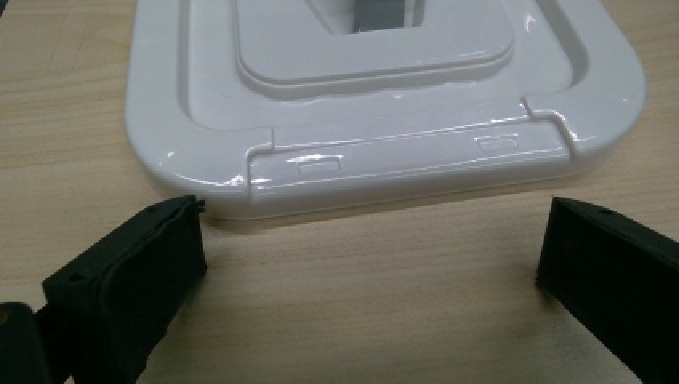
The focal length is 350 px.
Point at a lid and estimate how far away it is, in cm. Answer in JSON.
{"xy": [383, 103], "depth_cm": 11.7}
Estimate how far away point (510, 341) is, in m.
0.092
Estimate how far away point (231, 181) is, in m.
0.098
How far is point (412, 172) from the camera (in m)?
0.101
